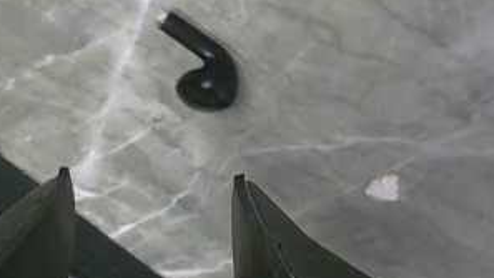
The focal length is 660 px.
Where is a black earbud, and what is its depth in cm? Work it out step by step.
Position in the image: (205, 80)
Opposite edges: (192, 21), (215, 110)
Size in the image = √((215 − 192)² + (110 − 21)²) = 92 px
Physical size ≈ 2.7 cm
Depth = focal length × physical size / size in the image = 660 × 2.7 / 92 = 19.4 cm
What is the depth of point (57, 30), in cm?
20.0
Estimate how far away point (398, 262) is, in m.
0.198
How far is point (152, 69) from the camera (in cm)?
19.6
